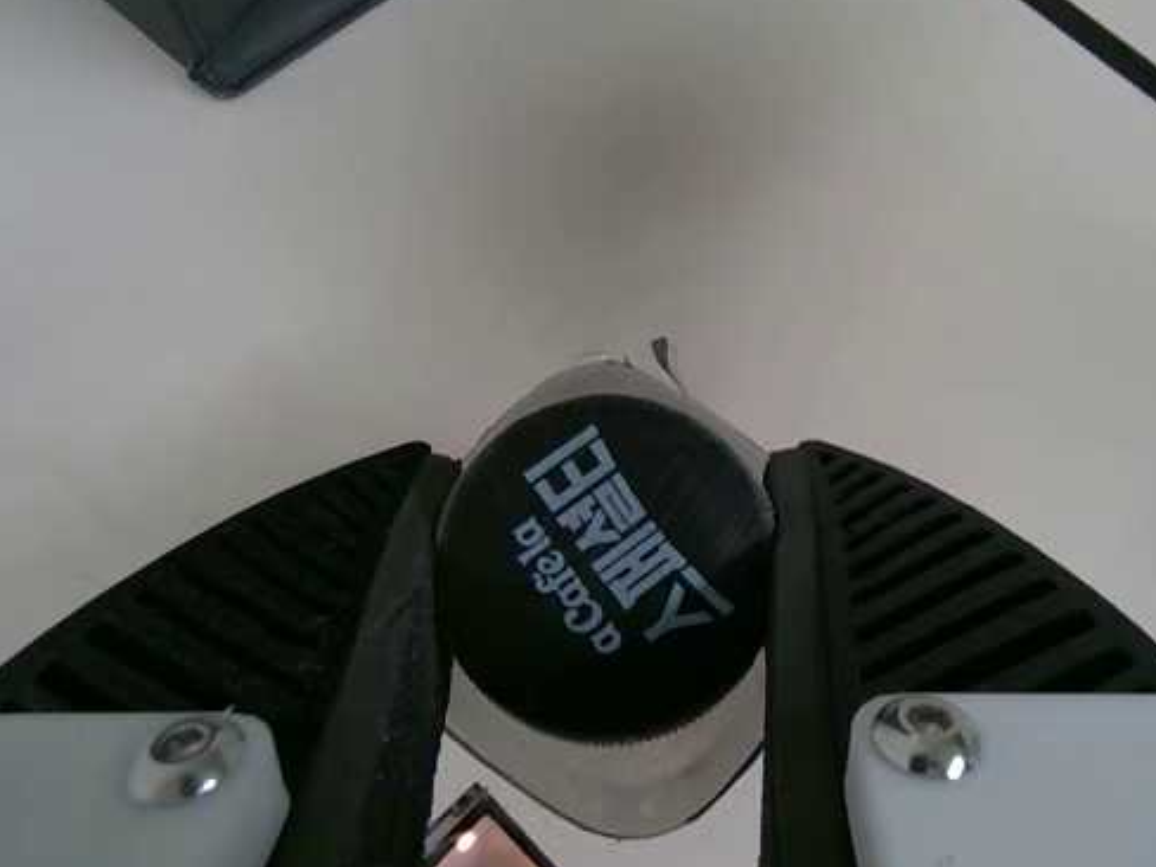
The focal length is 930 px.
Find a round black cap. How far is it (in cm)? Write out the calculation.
Pixel: (607, 531)
Opposite edges: (602, 396), (602, 740)
Span in pixels = 740 - 396 = 344 px
Actual span ~ 3.9 cm
Distance = focal length * actual span / span in pixels = 930 * 3.9 / 344 = 10.5 cm
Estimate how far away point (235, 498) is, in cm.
29.2
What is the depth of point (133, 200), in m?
0.321
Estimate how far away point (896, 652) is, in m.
0.086
